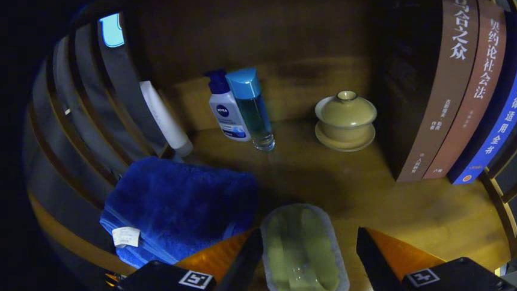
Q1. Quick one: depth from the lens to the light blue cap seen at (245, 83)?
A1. 212mm

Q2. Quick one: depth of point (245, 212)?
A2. 208mm

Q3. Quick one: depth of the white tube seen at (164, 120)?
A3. 292mm

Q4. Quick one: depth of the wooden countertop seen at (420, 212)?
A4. 153mm

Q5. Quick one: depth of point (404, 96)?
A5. 160mm

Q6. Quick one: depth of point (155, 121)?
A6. 320mm

